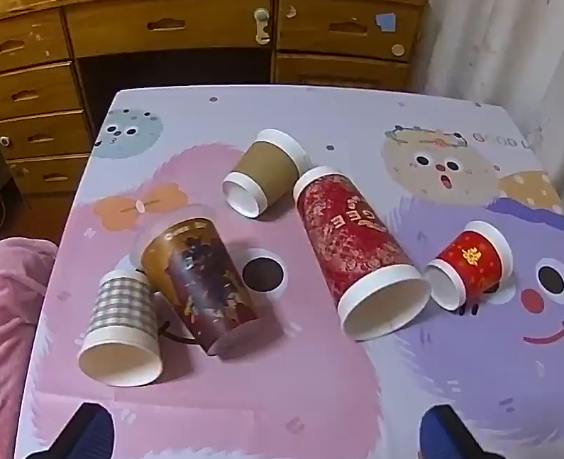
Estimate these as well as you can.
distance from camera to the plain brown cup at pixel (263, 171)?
47.7 cm
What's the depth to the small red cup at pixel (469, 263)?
40.7 cm
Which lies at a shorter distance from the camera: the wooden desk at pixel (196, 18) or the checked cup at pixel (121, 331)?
the checked cup
